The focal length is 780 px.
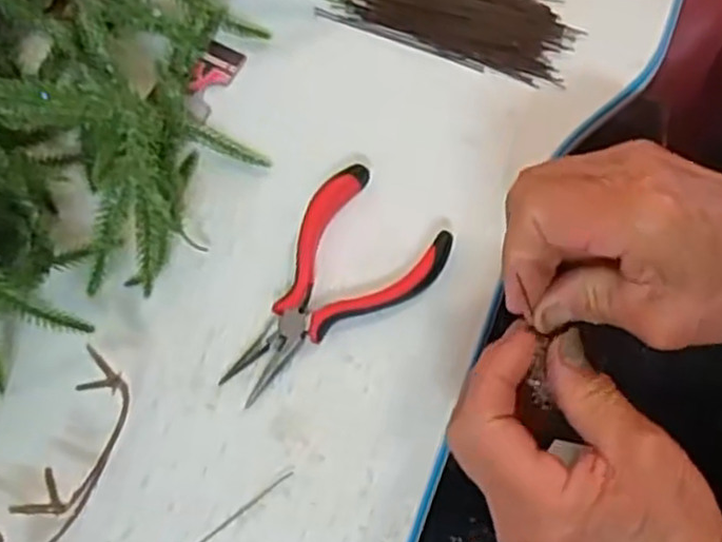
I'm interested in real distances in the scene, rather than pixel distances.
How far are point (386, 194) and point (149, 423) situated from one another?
165 mm

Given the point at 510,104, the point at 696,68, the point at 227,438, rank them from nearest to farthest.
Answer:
the point at 227,438, the point at 510,104, the point at 696,68

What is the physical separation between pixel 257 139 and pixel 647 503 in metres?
0.28

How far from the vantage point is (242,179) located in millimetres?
436

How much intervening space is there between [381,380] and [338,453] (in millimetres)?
42

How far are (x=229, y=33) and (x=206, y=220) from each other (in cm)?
10.9

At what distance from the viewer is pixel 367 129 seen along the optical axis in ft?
1.43

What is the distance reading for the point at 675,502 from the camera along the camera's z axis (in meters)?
0.27

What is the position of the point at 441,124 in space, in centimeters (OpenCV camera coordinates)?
(4.5, -7.7, 43.1)

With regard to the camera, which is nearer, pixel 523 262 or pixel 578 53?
pixel 523 262

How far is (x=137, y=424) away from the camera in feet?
1.30

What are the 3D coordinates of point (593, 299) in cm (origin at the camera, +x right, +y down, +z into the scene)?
(9.3, 1.1, 30.0)

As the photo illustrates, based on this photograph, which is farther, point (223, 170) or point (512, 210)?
point (223, 170)

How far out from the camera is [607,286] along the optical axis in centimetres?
29.6

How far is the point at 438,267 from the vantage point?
15.30 inches

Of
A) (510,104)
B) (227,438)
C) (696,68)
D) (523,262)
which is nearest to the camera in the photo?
(523,262)

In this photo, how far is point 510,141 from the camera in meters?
0.42

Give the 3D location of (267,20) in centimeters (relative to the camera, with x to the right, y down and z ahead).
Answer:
(-4.8, -13.6, 47.0)

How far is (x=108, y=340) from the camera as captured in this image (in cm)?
41.4

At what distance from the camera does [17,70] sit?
46.7cm

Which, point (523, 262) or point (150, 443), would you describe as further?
point (150, 443)

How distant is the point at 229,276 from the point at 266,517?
4.83 inches

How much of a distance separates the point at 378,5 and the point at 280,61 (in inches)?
2.44
